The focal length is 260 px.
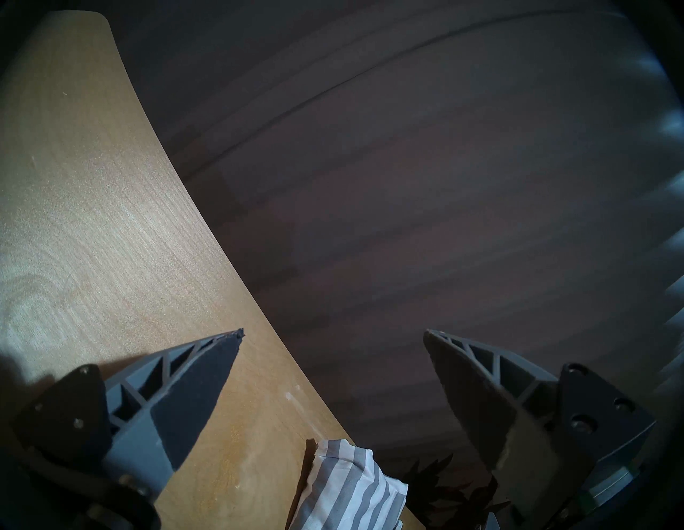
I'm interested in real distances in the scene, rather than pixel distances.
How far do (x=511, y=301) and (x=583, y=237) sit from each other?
0.29m

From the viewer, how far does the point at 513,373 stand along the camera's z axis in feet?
0.23

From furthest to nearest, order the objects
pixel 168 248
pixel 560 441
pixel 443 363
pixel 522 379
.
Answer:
pixel 168 248 > pixel 443 363 > pixel 522 379 > pixel 560 441

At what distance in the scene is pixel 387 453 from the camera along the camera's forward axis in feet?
3.98

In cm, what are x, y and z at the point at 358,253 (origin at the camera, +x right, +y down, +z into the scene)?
(6.6, -3.2, 82.8)

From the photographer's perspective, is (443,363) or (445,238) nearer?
(443,363)

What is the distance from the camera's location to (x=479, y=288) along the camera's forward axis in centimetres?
79.0

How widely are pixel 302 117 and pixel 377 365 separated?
35.10 inches

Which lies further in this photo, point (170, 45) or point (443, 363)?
point (170, 45)

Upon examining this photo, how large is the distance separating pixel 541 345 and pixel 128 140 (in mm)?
1176

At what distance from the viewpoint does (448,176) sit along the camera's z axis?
0.69 m

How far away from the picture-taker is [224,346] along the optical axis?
3.78 inches

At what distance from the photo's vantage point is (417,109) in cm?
63.7

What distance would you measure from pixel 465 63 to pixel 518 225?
0.46 meters

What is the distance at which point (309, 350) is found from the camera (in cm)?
104.6

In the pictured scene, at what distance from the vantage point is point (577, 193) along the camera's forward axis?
62.5 cm

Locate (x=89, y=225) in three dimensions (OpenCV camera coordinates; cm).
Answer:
(-17.3, -2.7, 15.3)

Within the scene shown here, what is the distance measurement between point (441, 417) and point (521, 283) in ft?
2.22

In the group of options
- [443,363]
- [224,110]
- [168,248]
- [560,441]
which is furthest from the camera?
[224,110]

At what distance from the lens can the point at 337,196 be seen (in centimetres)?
76.8

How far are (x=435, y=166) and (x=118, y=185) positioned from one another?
0.70m

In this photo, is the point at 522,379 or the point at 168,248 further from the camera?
the point at 168,248

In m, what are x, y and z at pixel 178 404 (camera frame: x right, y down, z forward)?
(-0.046, 0.041, 0.068)
